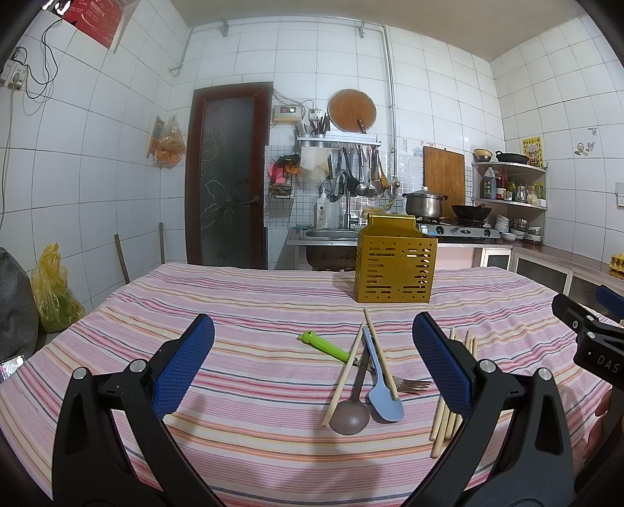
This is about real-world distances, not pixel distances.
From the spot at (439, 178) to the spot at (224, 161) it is 1.69 meters.
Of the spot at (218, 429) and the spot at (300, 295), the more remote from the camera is the spot at (300, 295).
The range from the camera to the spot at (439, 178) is 1.70 meters.
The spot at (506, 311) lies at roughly 0.34 meters from the camera.
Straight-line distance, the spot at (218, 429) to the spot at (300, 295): 0.32 meters.
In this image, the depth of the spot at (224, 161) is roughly 1.64 meters.
